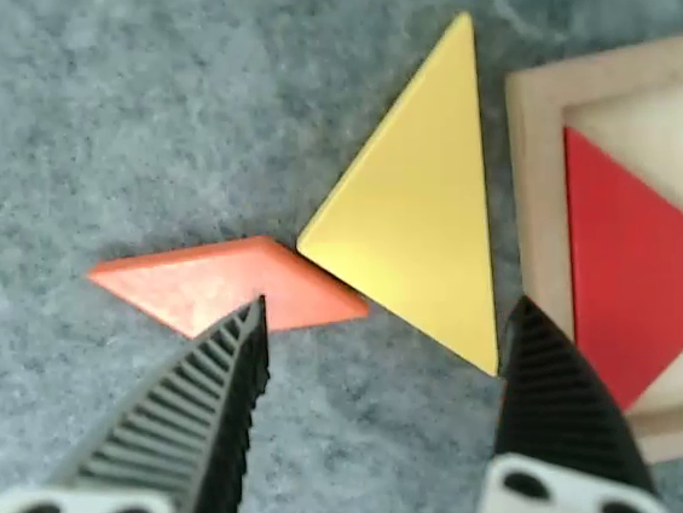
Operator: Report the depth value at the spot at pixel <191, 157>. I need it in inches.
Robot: 5.4 in
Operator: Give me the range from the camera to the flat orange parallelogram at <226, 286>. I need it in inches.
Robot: 5.5 in
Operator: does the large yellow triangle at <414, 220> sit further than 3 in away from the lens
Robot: yes
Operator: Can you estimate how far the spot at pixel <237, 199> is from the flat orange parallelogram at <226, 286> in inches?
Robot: 0.9 in
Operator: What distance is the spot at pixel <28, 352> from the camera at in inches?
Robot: 6.1 in
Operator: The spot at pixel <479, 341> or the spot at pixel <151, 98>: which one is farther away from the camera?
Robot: the spot at pixel <479, 341>
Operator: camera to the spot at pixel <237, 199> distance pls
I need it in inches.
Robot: 5.5 in
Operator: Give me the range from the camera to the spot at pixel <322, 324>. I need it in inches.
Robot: 6.1 in
